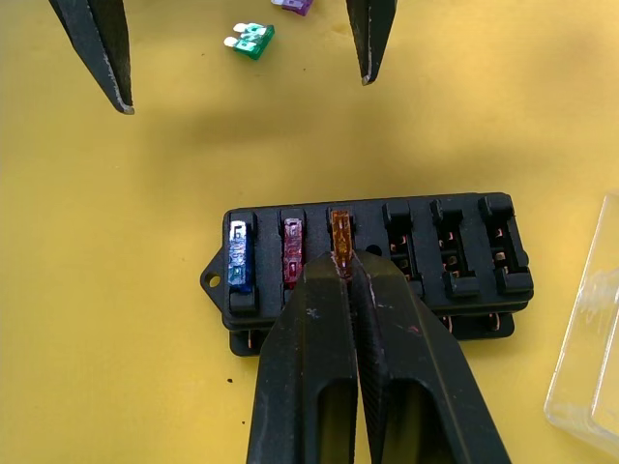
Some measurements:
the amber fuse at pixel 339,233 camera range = 0.109 meters
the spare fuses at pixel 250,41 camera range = 0.166 meters
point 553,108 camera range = 0.157 meters
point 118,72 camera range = 0.109 meters
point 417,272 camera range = 0.114 meters
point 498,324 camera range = 0.119 meters
